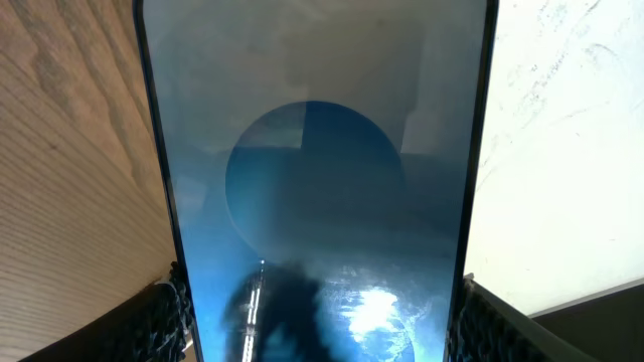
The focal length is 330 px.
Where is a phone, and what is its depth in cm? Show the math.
Position in the image: (316, 95)
Edge pixels: (164, 181), (474, 181)
Size in pixels = 474 - 164 = 310 px
Actual size ≈ 7.6 cm
Depth = focal length * actual size / size in pixels = 330 * 7.6 / 310 = 8.1 cm
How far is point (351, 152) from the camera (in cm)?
7.8
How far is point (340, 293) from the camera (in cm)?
9.0
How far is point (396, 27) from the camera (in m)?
0.069
